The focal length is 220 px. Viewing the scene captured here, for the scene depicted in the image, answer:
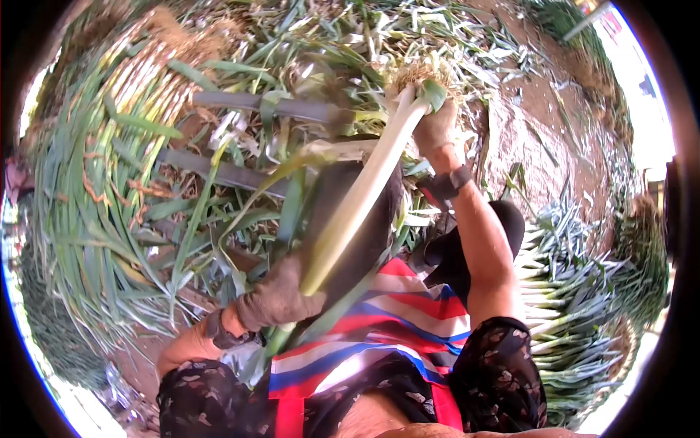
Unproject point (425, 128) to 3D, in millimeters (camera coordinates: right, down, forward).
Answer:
(120, -120, 285)

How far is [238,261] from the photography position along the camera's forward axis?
0.428 meters

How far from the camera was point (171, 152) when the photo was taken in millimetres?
470

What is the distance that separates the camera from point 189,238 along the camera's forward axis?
16.79 inches

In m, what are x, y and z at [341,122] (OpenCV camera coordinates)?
(0.002, -0.191, 0.442)

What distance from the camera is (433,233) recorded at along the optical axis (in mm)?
770

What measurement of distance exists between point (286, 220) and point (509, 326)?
417 mm

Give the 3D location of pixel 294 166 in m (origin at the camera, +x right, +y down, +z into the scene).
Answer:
(-0.085, -0.087, 0.408)

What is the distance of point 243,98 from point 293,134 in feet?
0.993

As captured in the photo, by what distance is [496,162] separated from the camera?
0.784m

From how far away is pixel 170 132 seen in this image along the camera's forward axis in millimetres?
439

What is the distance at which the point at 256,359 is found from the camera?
0.289 meters

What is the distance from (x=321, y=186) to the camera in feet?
1.366

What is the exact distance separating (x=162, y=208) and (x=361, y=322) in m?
0.534

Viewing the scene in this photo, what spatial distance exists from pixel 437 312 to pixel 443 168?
9.54 inches

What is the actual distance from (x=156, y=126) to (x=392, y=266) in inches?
26.77

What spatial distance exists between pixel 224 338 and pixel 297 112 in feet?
1.466

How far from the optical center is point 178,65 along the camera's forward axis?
0.376 meters
